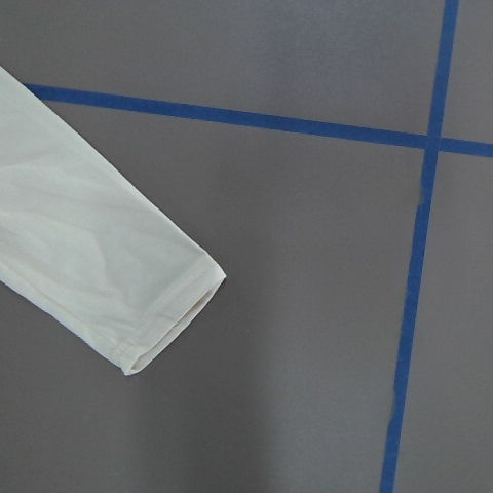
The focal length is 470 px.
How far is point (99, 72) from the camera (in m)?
0.340
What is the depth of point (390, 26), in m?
0.343
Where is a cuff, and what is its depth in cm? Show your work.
Location: (159, 319)
Opposite edges: (121, 368), (216, 263)
Size in pixels = sqrt((216 - 121)^2 + (368 - 263)^2) = 142 px
Real size ≈ 9.8 cm
Depth = focal length * real size / size in pixels = 470 * 9.8 / 142 = 32.4 cm
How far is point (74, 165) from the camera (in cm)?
33.6
